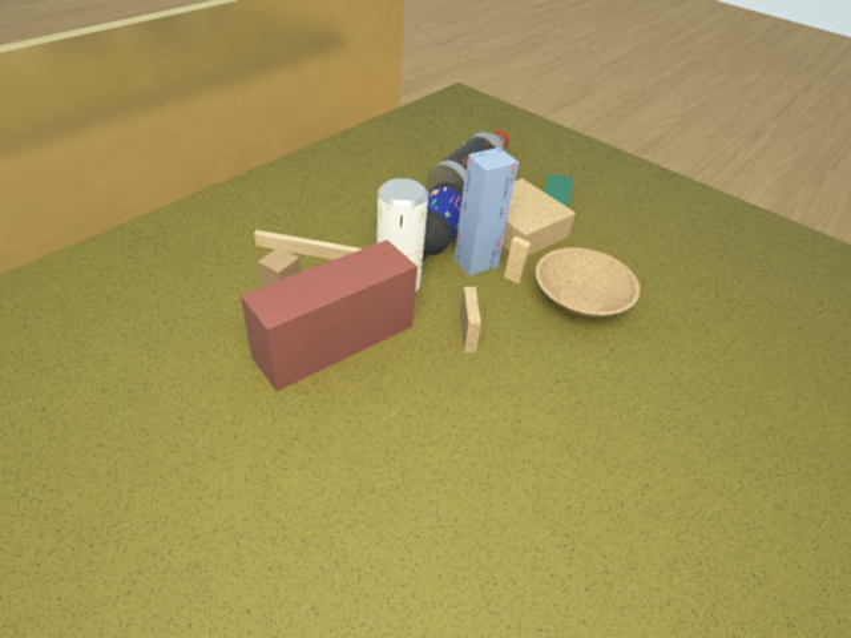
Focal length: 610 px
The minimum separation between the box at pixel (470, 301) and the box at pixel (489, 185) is 7.4 cm.
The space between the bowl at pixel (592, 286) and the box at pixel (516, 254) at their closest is 1.5 cm.
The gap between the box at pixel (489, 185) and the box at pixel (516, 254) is 1.8 cm.
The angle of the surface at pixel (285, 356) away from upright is 0 degrees.
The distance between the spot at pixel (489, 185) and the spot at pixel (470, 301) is 13.3 cm.
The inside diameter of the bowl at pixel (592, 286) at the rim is 11.2 cm.
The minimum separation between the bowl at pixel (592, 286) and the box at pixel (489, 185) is 5.2 cm.
